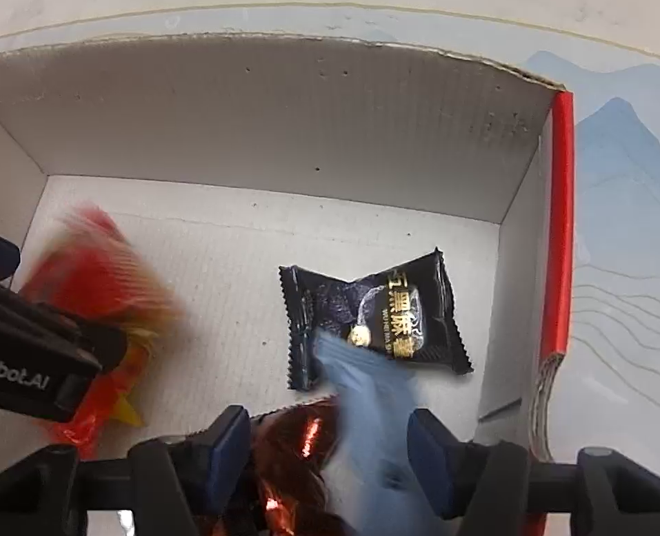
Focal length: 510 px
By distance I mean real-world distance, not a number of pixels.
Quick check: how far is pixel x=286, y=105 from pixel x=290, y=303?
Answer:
8.7 centimetres
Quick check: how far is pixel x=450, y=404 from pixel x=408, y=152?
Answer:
11.4 centimetres
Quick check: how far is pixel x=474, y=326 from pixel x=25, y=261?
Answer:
25.6 centimetres
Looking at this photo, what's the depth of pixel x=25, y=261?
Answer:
27.1 centimetres
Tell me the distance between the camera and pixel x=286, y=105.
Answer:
20.3 centimetres
